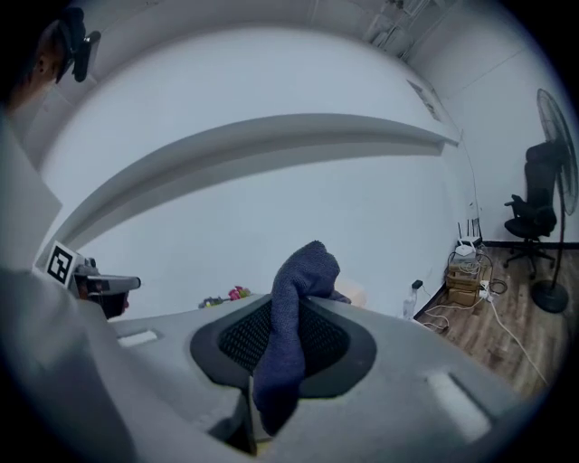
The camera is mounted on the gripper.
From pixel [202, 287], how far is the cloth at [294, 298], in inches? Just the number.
23.8

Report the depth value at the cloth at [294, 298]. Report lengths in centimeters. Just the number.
9.3

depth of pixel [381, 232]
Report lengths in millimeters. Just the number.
673

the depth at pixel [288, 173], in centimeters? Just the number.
59.3

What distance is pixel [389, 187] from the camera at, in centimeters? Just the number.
69.7

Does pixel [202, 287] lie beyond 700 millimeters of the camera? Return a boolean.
False

